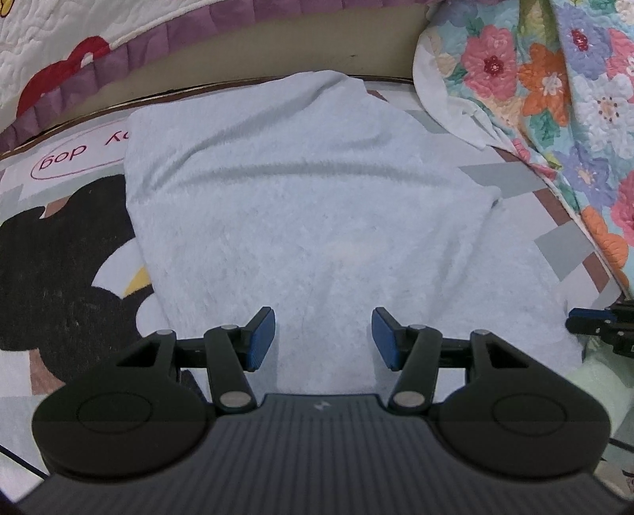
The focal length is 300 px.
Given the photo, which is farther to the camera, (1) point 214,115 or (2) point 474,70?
(2) point 474,70

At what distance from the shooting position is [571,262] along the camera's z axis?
0.289 metres

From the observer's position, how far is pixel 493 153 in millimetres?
379

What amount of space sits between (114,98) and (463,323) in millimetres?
512

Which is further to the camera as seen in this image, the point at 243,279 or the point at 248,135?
the point at 248,135

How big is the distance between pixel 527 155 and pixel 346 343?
1.426 feet

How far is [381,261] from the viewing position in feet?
0.767

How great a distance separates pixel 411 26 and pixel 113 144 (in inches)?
18.68

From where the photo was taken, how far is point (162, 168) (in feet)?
0.803

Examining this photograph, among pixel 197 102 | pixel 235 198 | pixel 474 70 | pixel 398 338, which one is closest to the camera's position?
pixel 398 338

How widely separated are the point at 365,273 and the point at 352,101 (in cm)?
22.9

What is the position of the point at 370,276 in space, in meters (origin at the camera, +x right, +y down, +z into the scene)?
(0.040, 0.021, 0.224)

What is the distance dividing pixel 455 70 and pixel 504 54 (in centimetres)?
11.2

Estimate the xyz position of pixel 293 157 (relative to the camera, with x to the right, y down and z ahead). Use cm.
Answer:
(-2.4, -8.8, 27.5)

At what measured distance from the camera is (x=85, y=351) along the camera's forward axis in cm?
15.3

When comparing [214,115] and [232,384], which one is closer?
[232,384]

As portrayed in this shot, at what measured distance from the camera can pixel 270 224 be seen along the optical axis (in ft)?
0.772

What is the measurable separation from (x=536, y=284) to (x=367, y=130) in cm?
25.8

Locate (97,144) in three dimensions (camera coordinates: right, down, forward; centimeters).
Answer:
(-27.3, -13.0, 27.2)

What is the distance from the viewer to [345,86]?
0.357 m

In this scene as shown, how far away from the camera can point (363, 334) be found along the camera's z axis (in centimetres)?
19.6

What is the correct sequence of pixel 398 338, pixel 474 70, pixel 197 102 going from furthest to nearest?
pixel 474 70
pixel 197 102
pixel 398 338

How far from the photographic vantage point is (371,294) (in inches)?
8.48
